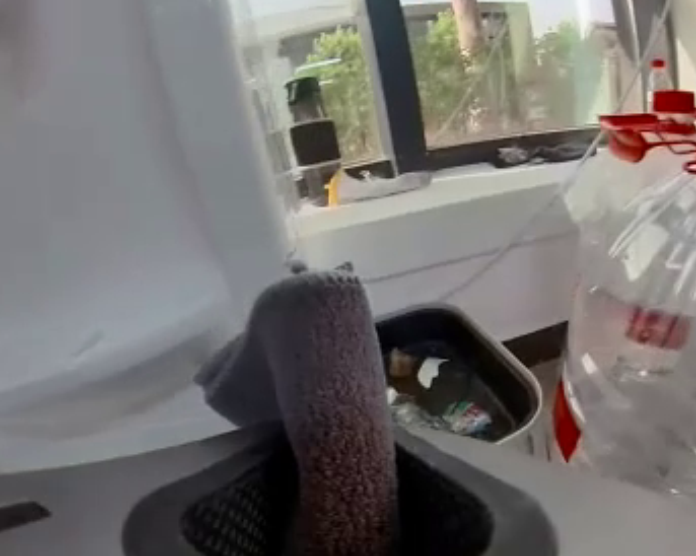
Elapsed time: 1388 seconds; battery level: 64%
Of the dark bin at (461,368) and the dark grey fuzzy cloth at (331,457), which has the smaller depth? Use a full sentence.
In this photo, of the dark bin at (461,368) and the dark grey fuzzy cloth at (331,457), the one closer to the camera is the dark grey fuzzy cloth.
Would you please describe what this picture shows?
A grey fuzzy cloth is held up in front of the camera, with an open dark bin containing some litter behind it and a large clear plastic bottle with a red cap and handle to the right.
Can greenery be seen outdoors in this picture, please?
Yes, it can.
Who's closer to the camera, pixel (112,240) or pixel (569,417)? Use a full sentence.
Of the two, pixel (112,240) and pixel (569,417), the one nearest the camera is pixel (112,240).
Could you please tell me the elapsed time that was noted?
1388 seconds
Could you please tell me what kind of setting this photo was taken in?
It is an indoor space beside a window with a white sill.
